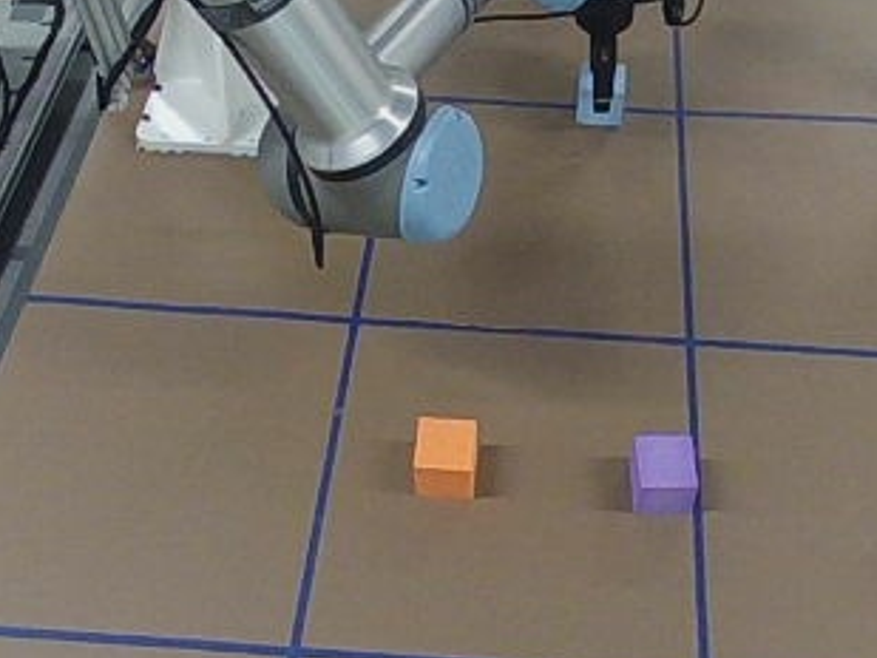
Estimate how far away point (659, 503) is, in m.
1.098
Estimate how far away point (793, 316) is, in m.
1.255
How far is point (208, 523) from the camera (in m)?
1.093
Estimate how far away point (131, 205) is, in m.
1.353
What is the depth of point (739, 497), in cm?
111.7
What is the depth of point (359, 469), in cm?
113.2
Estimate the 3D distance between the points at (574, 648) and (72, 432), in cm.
59.6
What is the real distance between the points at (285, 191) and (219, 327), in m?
0.351
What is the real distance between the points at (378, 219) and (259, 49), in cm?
18.4
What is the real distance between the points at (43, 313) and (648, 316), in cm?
72.2
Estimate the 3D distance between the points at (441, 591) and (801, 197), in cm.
71.1
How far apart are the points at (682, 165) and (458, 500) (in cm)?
57.6
